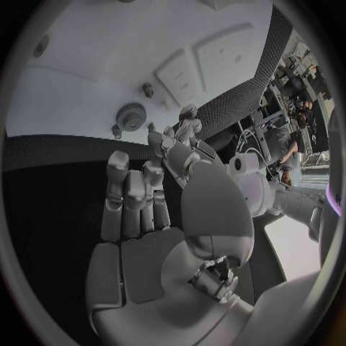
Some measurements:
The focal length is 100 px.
Query: Who is nearer to the camera, the surface at (237, 133) or the small peg at (147, 89)?
Result: the small peg at (147, 89)
Query: Would the surface at (123, 77) be farther from the viewpoint than the round boss at (132, 116)? (Y/N)
Result: N
Query: Determine whether the surface at (108, 93) is positioned farther from the camera than the surface at (163, 114). (Y/N)
Result: N
Query: Between the small peg at (147, 89) and the round boss at (132, 116), how far is it?
Result: 2.0 in
Query: Say the depth of the surface at (199, 102).
Result: 9.0 in
